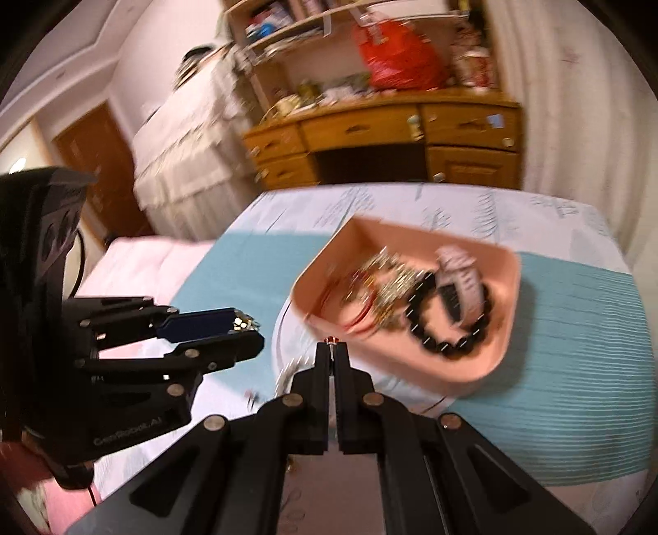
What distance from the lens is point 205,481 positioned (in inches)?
1.70

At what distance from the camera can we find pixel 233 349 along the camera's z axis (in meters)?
0.121

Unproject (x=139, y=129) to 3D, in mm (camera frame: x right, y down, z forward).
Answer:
(-1667, -1343, 1408)

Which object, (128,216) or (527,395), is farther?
(128,216)

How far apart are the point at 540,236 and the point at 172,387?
36.1 centimetres

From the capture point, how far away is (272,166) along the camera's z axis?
3.606 ft

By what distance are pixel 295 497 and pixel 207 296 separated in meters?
0.284

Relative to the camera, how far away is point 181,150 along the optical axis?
1.167m

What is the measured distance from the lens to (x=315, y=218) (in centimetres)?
37.7

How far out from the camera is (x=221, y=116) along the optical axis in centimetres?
102.0

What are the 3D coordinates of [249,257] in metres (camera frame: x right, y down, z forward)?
(-0.121, -0.039, 0.363)

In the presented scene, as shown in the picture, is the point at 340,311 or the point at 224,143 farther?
the point at 224,143

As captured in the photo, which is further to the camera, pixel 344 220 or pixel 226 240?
pixel 226 240

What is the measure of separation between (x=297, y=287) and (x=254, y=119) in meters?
1.318

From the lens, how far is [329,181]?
1.123 meters

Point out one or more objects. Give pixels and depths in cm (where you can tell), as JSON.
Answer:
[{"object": "small red-stone earring", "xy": [330, 340]}, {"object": "pink watch", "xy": [461, 276], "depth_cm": 16.4}, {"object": "black bead bracelet", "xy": [444, 329]}]

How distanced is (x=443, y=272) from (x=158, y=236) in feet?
8.626

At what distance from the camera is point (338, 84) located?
108.8 cm
